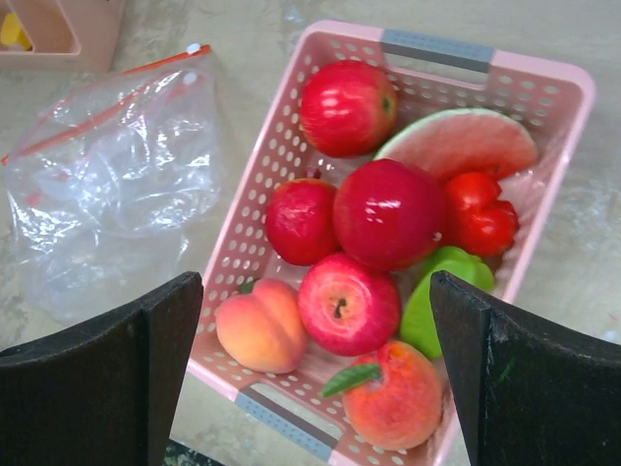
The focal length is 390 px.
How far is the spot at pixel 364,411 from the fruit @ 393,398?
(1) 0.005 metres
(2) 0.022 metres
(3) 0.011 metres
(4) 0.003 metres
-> 2
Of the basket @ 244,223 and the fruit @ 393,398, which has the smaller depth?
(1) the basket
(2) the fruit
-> 2
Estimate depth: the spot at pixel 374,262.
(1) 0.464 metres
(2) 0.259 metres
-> 2
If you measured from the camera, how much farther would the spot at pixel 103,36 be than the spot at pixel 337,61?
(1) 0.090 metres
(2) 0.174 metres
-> 2
